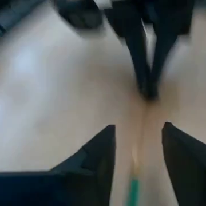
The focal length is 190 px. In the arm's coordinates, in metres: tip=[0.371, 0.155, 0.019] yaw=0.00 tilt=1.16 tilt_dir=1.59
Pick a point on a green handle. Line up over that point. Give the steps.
Green handle: at (134, 186)
Where the gripper would land: (136, 162)
Gap right in the image: about -0.002 m
Gap up in the image: about -0.017 m
Image right, in the arm's axes = (cos(yaw), sin(yaw)) = (cos(0.00), sin(0.00)) = (1.000, 0.000)
Image up, in the arm's axes = (-sin(yaw), cos(yaw)) = (0.000, 1.000)
Move = gap right * image right + gap up * image up = -0.002 * (1.000, 0.000) + (-0.017) * (0.000, 1.000) = (-0.002, -0.017) m
New position = tip + move = (0.371, 0.155) + (-0.002, -0.017) = (0.369, 0.138) m
Length of the move = sqrt((-0.002)^2 + (-0.017)^2) = 0.017 m
Lined up before the move (within 0.02 m)? 0.017 < 0.02, so yes
